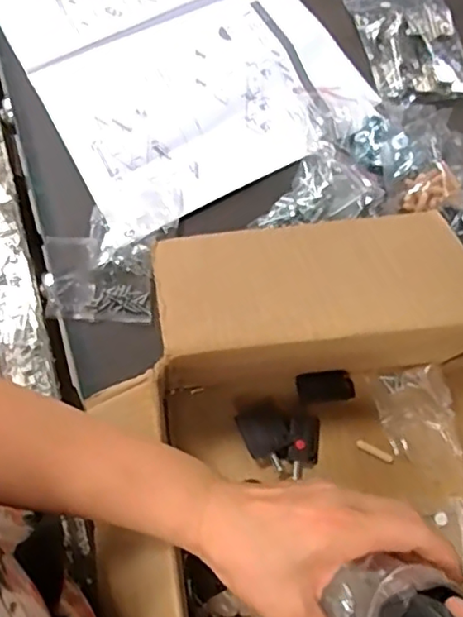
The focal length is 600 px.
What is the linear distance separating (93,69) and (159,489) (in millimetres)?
446

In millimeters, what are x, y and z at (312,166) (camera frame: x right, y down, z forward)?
(72, -132, 574)

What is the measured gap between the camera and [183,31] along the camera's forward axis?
61.4cm

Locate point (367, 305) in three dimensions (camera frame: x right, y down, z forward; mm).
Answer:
(89, -2, 416)

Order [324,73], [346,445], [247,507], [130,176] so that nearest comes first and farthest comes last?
[247,507], [346,445], [130,176], [324,73]

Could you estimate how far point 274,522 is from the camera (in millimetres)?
320

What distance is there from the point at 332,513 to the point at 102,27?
529 millimetres

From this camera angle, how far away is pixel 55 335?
20.46 inches

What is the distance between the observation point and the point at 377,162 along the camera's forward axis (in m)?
0.577

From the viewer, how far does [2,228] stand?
0.545 meters

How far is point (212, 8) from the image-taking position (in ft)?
2.064

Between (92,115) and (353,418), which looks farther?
(92,115)

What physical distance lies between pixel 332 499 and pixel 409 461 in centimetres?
20.8

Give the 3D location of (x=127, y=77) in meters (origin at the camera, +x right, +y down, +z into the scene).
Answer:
(-0.105, -0.231, 0.592)

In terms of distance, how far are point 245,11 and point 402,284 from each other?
1.215 ft

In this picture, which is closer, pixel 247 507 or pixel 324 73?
pixel 247 507

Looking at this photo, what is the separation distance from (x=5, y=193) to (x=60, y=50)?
16.0 cm

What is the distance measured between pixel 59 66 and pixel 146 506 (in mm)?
459

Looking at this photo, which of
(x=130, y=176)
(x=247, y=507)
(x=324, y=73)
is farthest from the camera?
(x=324, y=73)

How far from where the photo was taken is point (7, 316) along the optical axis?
517 mm

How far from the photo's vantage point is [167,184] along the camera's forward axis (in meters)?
0.561

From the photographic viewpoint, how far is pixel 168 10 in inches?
24.49
